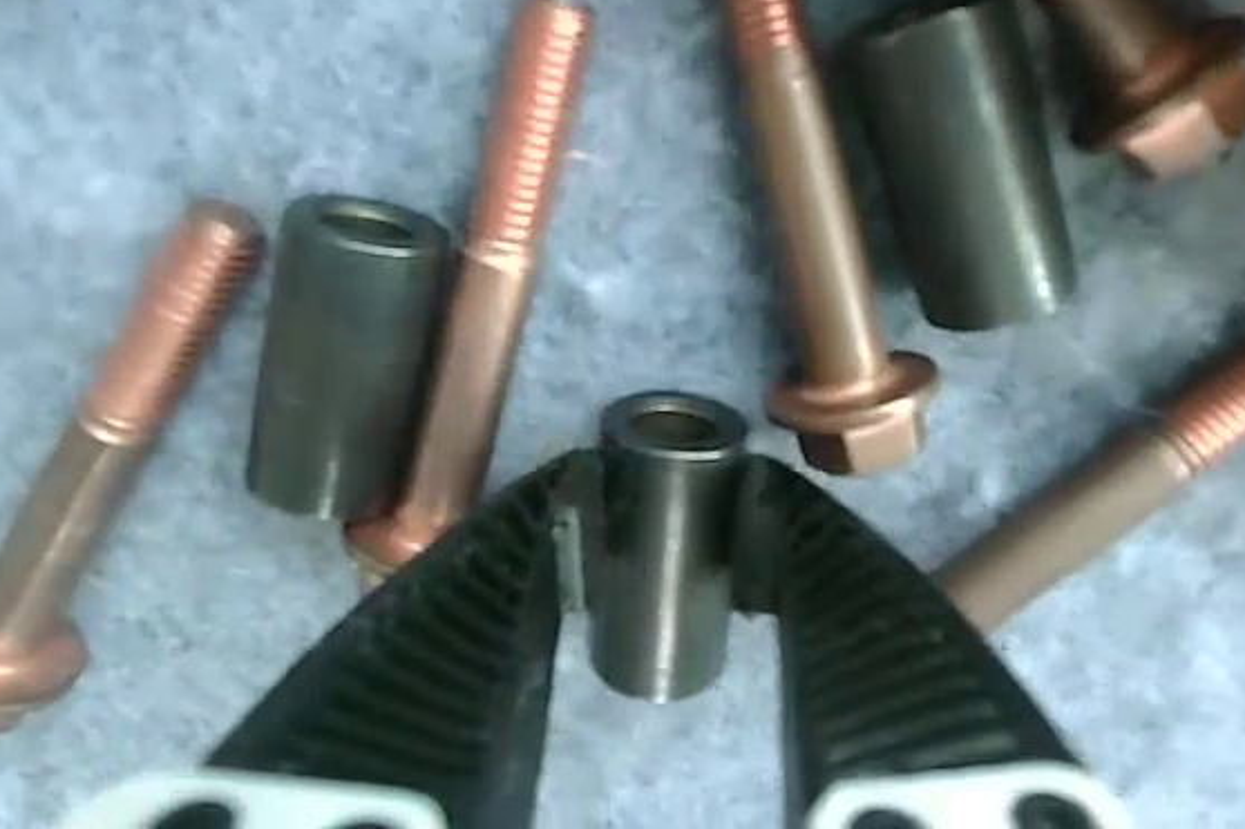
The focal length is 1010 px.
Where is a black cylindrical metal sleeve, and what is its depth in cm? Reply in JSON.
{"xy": [358, 275], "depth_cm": 10.6}
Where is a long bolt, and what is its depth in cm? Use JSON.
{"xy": [25, 655], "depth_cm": 12.8}
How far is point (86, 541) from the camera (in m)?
0.125
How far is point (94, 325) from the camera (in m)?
0.123
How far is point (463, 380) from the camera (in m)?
0.115
